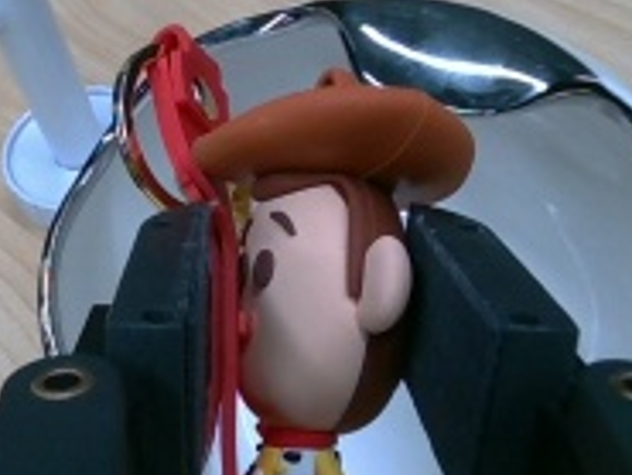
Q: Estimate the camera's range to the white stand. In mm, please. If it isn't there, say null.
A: about 199 millimetres
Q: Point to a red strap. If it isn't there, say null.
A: <186, 117>
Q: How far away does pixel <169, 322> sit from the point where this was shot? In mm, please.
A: about 73 millimetres
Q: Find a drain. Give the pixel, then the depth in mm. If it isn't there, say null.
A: null
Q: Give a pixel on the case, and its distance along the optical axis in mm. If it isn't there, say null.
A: null
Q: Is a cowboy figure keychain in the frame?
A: yes
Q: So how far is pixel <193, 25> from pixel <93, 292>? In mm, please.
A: about 186 millimetres
